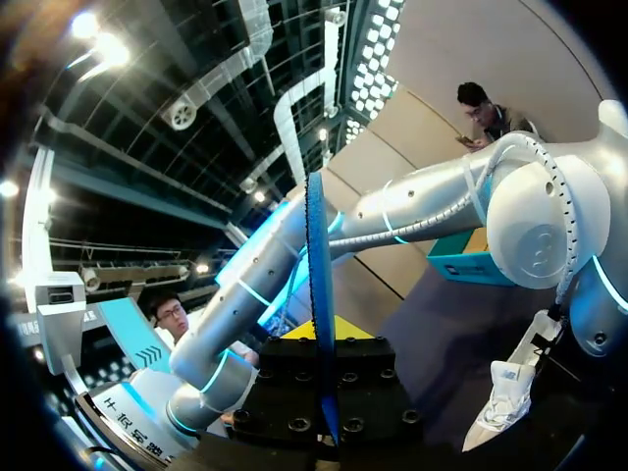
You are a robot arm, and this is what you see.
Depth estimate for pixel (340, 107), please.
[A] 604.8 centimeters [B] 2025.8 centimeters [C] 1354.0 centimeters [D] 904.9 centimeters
[A] 604.8 centimeters
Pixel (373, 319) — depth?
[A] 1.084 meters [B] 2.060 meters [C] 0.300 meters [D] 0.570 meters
[B] 2.060 meters
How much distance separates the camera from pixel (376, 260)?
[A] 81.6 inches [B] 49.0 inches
[A] 81.6 inches
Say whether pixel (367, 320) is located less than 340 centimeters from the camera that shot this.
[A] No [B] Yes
[B] Yes
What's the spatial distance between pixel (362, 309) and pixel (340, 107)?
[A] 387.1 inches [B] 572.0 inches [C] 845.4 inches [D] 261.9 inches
[D] 261.9 inches
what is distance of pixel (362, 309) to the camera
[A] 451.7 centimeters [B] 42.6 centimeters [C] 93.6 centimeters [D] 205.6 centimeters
[D] 205.6 centimeters
